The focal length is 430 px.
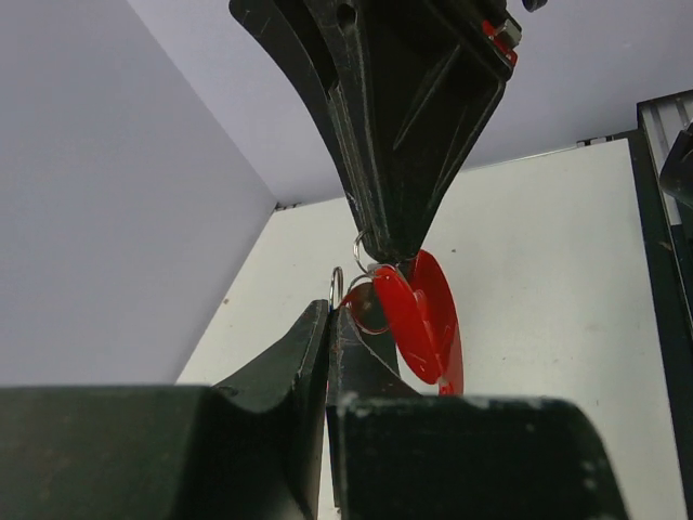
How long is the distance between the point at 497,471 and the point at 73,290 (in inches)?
28.34

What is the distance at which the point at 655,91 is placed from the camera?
0.621 metres

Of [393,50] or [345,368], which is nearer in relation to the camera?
[345,368]

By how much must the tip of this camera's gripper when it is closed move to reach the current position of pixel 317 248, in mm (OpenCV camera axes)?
(-45, -48, 660)

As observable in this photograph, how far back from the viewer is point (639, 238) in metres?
0.504

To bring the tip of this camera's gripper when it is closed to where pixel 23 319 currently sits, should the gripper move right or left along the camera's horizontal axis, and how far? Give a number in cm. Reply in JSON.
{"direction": "left", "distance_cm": 42.5}

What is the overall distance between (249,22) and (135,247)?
0.629m

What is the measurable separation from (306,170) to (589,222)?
579mm

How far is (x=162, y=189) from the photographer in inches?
30.22

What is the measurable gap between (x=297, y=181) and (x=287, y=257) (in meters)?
0.220

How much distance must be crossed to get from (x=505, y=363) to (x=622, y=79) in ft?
1.541

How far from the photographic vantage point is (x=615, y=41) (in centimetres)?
58.8

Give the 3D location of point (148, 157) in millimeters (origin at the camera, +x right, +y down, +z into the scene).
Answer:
(-345, -189, 748)

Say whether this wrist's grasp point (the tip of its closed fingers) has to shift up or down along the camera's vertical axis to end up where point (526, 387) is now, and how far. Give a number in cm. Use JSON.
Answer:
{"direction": "down", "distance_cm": 11.3}

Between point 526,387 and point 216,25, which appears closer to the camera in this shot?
point 526,387

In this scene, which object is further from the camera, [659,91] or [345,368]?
[659,91]

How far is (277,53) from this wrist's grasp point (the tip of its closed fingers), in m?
0.106

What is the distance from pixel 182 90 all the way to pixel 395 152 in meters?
0.812

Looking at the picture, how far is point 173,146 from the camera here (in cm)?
79.5

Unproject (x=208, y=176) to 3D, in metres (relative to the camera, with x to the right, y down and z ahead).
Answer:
(-0.275, -0.179, 0.860)

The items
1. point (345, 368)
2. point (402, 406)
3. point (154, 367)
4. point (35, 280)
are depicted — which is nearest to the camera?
point (402, 406)

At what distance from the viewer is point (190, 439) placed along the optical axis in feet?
0.104

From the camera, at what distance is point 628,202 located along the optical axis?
0.546 metres

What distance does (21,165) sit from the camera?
57.9 cm

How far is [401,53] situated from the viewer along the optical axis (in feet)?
0.486

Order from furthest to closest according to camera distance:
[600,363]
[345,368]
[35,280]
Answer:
[35,280]
[600,363]
[345,368]

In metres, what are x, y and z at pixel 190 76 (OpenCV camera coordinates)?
(-0.306, -0.373, 0.837)
